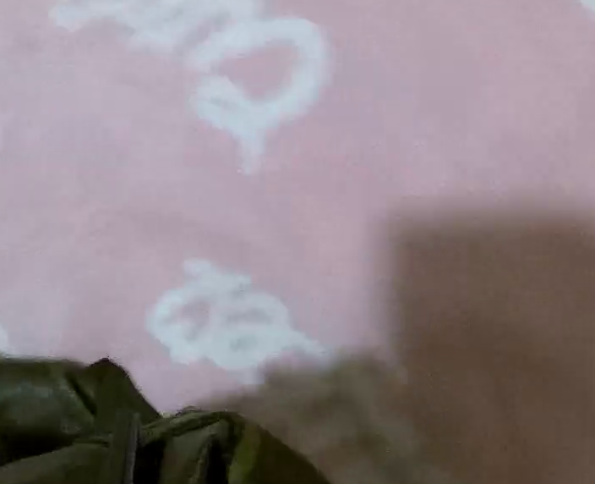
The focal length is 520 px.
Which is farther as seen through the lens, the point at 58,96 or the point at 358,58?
the point at 58,96

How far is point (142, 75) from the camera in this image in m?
0.222

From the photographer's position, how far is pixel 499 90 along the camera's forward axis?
160 millimetres

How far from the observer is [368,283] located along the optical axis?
7.03 inches

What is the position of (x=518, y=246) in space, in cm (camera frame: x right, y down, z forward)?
(7.3, 0.0, 15.9)

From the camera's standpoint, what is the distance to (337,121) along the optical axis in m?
0.184

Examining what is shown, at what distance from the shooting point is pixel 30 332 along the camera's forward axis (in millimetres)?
249

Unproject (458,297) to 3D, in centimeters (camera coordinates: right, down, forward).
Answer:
(5.4, 1.7, 16.7)

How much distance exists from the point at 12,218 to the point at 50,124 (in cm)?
5.8

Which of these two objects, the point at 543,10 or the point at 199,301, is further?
the point at 199,301

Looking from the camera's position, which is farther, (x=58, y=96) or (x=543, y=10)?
(x=58, y=96)

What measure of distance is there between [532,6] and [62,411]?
0.265 m

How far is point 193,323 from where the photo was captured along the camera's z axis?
20.7 cm

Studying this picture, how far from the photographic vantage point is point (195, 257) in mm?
208

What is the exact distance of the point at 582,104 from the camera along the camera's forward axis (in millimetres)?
148

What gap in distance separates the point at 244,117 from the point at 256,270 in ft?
0.194

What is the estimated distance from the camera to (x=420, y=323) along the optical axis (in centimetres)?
17.2

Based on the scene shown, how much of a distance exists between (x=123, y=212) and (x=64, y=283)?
5.2 centimetres

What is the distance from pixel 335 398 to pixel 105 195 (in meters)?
0.137

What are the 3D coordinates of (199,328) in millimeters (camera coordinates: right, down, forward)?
(-39, 35, 206)

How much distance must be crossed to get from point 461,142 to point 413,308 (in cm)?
5.7
